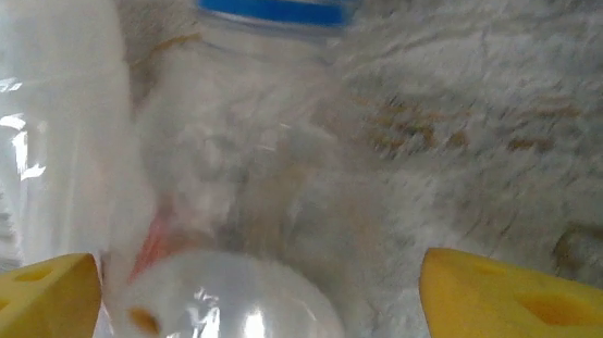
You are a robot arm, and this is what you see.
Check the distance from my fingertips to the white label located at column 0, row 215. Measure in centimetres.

8.2 centimetres.

